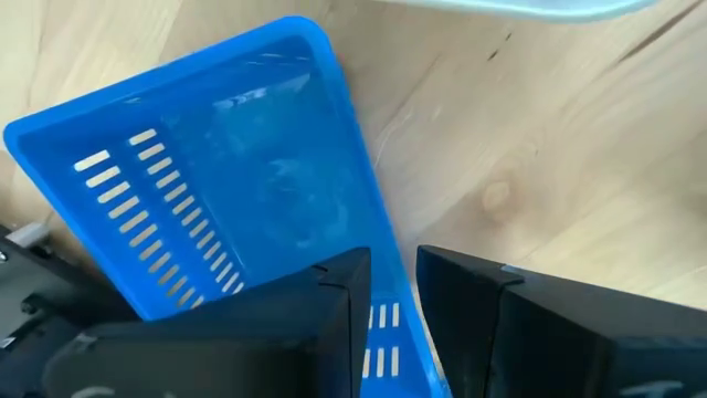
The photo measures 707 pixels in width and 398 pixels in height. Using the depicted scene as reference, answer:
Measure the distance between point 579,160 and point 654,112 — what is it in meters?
0.029

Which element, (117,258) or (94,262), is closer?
(117,258)

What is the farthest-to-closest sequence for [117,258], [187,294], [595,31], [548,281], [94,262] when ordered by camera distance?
[94,262]
[187,294]
[117,258]
[595,31]
[548,281]

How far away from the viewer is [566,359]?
0.133ft

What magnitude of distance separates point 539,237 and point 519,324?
0.125 metres

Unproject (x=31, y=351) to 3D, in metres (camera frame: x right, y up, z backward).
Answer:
(-0.182, -0.083, -0.199)

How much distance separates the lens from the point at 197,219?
17.9cm

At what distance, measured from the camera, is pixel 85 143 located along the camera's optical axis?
135 millimetres

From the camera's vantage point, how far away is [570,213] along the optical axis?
0.506 ft

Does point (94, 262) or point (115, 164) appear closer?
point (115, 164)

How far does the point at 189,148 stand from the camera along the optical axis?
0.169m

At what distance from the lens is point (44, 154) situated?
0.121 metres

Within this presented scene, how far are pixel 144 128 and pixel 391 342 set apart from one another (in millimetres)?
153

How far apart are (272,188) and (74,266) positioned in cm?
14.4

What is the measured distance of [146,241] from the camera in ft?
0.503

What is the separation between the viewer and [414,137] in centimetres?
14.6

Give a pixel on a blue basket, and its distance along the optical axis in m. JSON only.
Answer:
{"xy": [221, 189], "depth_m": 0.178}

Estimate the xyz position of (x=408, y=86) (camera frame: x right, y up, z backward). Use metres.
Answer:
(0.020, 0.044, -0.137)
